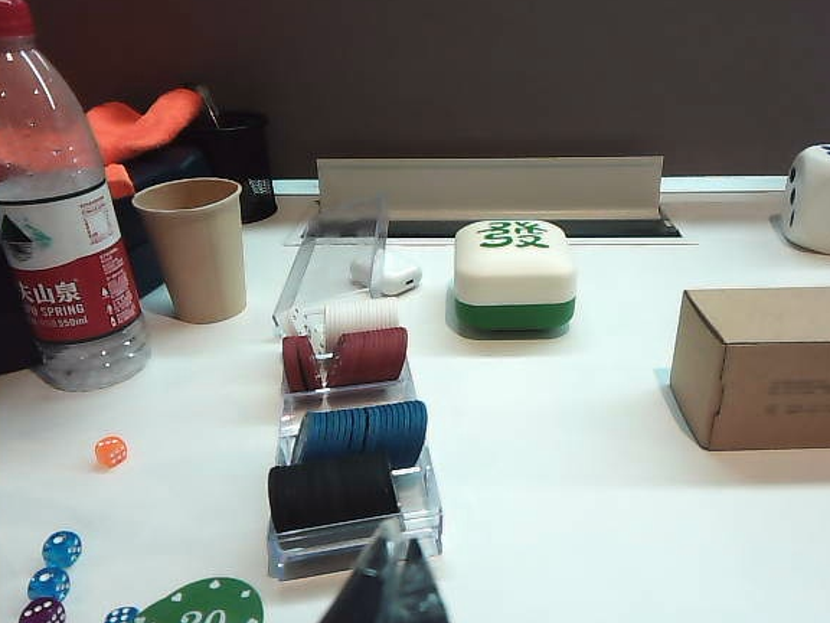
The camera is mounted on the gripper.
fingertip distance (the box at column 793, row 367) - 30.1 cm
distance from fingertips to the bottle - 35.8 cm
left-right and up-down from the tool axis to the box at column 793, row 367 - right 17.8 cm, then down 11.2 cm
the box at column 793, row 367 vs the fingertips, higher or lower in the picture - higher
